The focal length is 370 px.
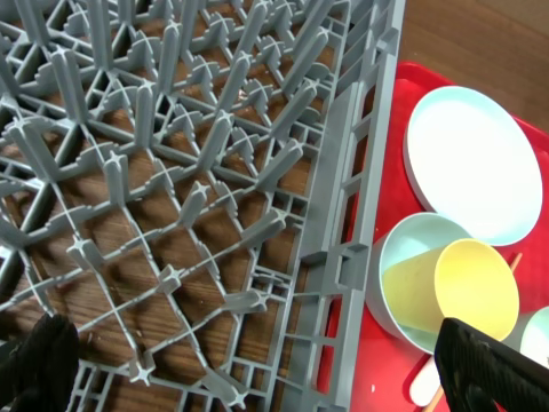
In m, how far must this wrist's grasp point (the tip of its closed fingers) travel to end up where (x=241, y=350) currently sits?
0.210

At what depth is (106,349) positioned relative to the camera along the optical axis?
0.256 meters

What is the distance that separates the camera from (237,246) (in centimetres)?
29.6

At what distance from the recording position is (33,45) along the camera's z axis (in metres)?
0.283

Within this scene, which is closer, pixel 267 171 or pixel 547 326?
pixel 267 171

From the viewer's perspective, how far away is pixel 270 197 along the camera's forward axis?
0.322m

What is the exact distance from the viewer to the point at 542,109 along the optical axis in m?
0.517

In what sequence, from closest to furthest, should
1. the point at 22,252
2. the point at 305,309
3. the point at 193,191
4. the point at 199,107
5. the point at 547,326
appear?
the point at 193,191 → the point at 22,252 → the point at 305,309 → the point at 199,107 → the point at 547,326

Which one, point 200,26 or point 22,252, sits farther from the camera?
point 200,26

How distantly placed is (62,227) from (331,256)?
195mm

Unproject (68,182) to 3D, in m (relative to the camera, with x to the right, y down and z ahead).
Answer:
(-0.160, -0.018, 0.279)

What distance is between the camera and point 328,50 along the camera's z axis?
40.2 centimetres

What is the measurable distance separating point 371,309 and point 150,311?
0.598 ft

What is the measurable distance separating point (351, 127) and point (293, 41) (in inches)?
4.88

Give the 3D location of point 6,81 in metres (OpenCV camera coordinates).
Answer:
(-0.190, -0.088, 0.251)

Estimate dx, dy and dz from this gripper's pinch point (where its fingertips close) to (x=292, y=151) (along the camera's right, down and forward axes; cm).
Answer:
(1.7, -7.1, 15.9)

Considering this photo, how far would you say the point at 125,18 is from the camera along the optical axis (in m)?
0.315

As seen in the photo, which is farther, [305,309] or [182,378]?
[305,309]

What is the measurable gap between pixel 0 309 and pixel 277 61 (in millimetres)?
301

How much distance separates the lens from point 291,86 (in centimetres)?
35.2

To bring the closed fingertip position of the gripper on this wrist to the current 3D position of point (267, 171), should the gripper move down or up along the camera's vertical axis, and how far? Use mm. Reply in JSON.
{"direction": "up", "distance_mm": 61}

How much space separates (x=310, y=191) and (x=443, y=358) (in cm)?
24.8

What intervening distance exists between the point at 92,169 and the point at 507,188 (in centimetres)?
43.5

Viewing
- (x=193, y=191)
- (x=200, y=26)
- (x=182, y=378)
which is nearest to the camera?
(x=193, y=191)

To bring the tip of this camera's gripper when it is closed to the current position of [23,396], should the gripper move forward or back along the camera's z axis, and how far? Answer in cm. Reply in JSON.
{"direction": "back", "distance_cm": 2.0}

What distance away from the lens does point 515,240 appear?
396 mm

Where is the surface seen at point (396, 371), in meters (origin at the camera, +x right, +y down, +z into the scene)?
(0.107, 0.146, 0.330)
